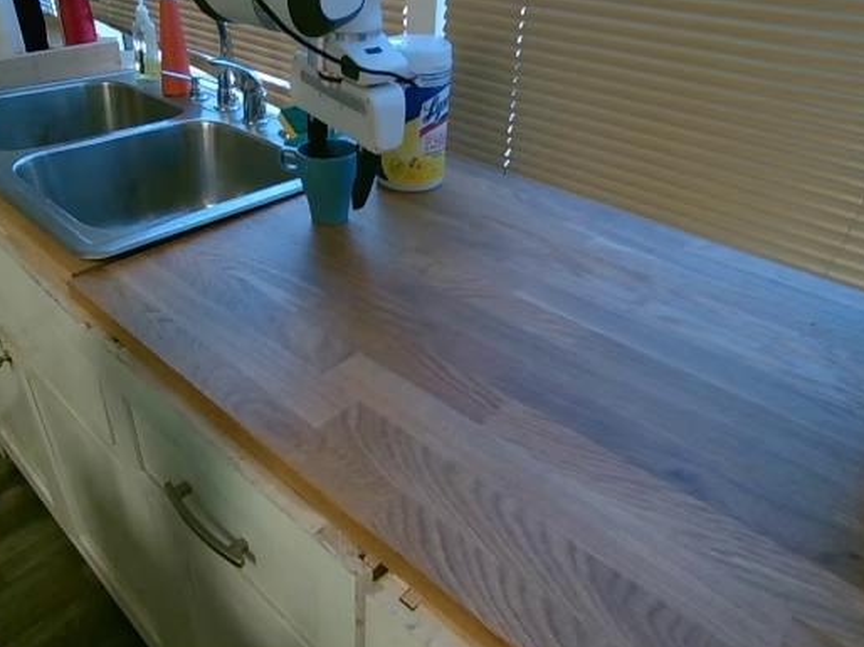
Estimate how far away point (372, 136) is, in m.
0.750
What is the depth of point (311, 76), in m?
0.822
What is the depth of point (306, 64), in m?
0.818
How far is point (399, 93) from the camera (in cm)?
73.1
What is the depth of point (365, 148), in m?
0.782
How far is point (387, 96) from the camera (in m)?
0.723
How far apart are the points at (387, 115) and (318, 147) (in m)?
0.167
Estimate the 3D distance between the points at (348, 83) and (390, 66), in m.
0.053
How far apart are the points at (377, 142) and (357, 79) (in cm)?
7.1
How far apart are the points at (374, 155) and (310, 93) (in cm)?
12.2
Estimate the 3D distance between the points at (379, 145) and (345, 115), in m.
0.069
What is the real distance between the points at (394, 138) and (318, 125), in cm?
14.7
